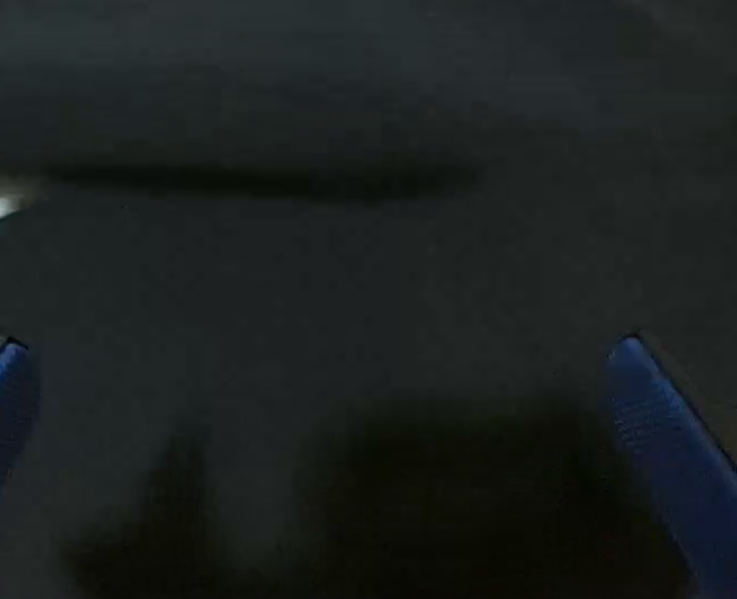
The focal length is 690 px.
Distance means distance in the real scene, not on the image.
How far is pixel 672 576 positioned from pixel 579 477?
4.5 cm

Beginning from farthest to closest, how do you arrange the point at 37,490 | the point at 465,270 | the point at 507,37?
the point at 507,37 > the point at 465,270 > the point at 37,490

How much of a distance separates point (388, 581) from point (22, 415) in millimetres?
111

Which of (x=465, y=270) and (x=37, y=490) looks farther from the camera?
(x=465, y=270)

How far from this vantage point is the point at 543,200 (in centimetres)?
21.4

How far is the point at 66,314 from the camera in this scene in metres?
0.192

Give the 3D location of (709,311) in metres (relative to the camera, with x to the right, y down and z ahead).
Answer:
(0.113, 0.009, 0.212)

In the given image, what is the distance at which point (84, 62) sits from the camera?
194mm

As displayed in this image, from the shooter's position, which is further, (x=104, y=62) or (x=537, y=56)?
(x=537, y=56)

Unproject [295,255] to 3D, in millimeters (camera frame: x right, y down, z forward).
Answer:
(-22, -13, 206)

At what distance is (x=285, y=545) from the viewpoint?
17.9cm

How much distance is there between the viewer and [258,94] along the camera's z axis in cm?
20.3

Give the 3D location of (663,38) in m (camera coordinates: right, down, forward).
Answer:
(0.119, -0.097, 0.242)

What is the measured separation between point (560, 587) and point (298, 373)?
98 millimetres

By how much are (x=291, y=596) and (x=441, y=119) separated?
14.9 centimetres

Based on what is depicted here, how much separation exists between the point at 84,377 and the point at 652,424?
0.151 m

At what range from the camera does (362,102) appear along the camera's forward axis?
0.684ft

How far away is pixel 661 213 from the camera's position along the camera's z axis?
21.6cm

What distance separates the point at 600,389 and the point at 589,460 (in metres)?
0.022

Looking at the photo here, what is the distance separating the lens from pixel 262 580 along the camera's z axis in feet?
0.575

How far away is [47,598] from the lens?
167 millimetres

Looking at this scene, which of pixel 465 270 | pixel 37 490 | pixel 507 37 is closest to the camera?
pixel 37 490

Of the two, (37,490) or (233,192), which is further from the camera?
(233,192)
